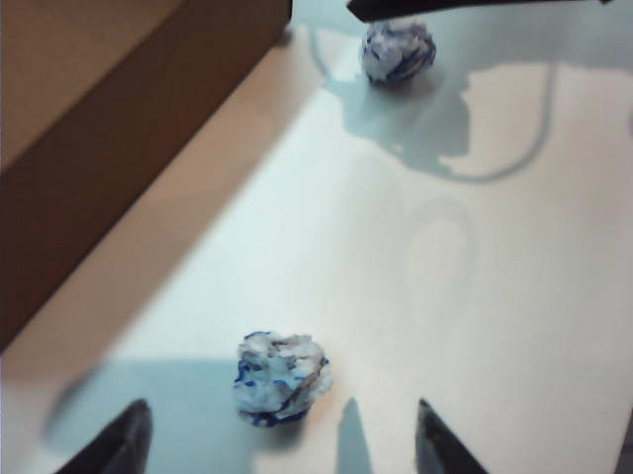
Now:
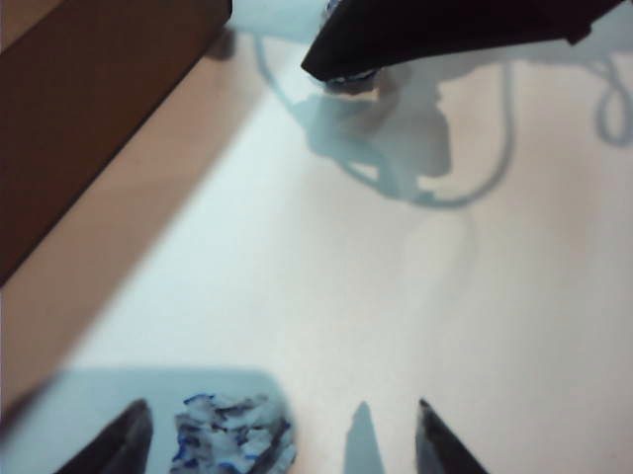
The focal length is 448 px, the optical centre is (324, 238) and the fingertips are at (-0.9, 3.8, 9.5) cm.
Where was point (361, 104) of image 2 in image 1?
[400, 99]
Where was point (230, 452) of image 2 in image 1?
[283, 373]
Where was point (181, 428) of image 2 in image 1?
[244, 354]
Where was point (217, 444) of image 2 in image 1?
[273, 366]
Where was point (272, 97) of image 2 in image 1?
[325, 88]
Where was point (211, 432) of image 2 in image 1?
[268, 357]
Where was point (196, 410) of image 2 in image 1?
[254, 343]
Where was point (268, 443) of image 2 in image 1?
[312, 370]
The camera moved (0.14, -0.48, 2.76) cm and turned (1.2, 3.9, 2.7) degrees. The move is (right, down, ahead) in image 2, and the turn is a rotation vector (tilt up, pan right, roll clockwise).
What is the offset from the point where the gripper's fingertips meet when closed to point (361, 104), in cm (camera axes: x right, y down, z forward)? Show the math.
Same point in image 1: (400, 99)
Lens distortion: small
With the camera's turn undone = (400, 99) rotated by (-1.2, -3.9, -2.7) degrees = (362, 108)
Shift in y = 108 - 104 = 4 px, too small to triangulate
Estimated depth: about 19.0 cm
Right of the camera = (x - centre x) * depth / focal length = (361 - 324) * 19.0 / 448 = 1.6 cm
Down from the camera = (y - centre y) * depth / focal length = (104 - 238) * 19.0 / 448 = -5.7 cm
Offset = (right, down, depth) - fingertips = (1.6, -5.7, 19.0) - (-0.9, 3.8, 9.5) = (2.5, -9.5, 9.5) cm
Between the fingers? no
